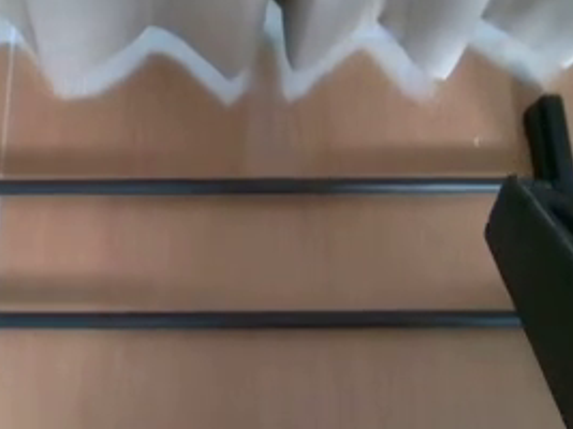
Prompt: Find the distance between point (99, 217) and the camera. A rough figure will do. Write numbers in words.
Response: eighty-two centimetres

Prompt: Find the distance between point (561, 101) and the camera. A rough figure will do. Write numbers in words.
Response: ninety-two centimetres

Prompt: Find the distance between point (1, 402) and the camera. A rough figure will do. Write numbers in words.
Response: seventy-three centimetres

Prompt: Find the distance between point (121, 11) and the camera. A rough figure will do. Write numbers in words.
Response: eighty-two centimetres

Prompt: Find the distance between point (198, 357) and the camera. A rough figure will do. Write numbers in words.
Response: seventy-eight centimetres

Prompt: Find the distance between point (400, 228) and the camera. A rough figure will do. Write numbers in words.
Response: eighty-six centimetres

Prompt: I'd like to know the distance between point (355, 174) and point (121, 11). A rough figure will do. Write numbers in words.
Response: thirty-five centimetres

